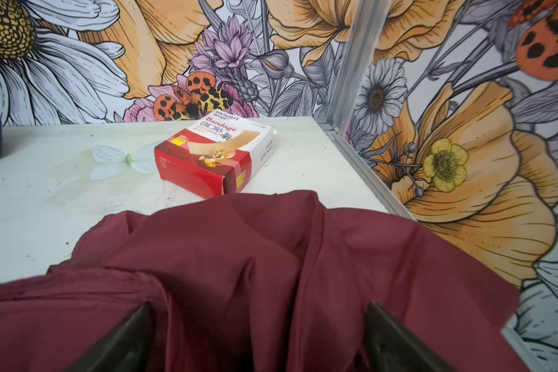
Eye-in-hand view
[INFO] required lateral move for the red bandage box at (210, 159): left
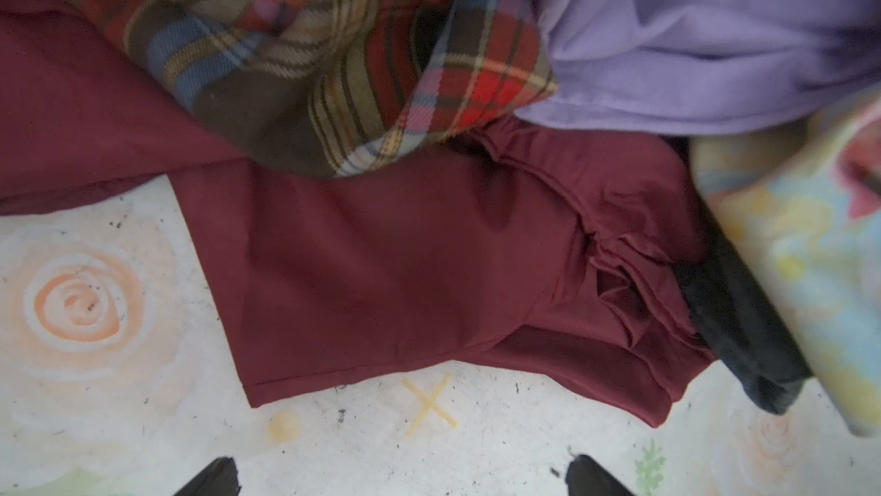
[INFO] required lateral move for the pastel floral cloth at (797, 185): right
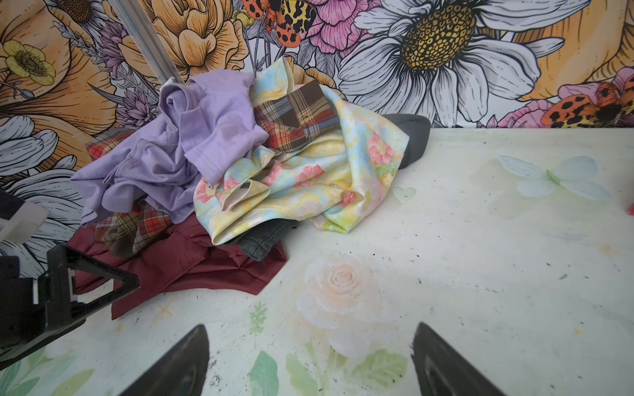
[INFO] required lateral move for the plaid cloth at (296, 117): left
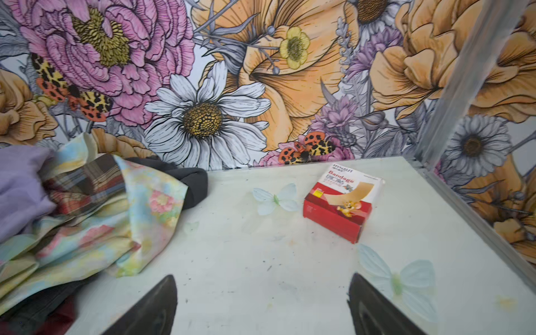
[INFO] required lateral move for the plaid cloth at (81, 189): left
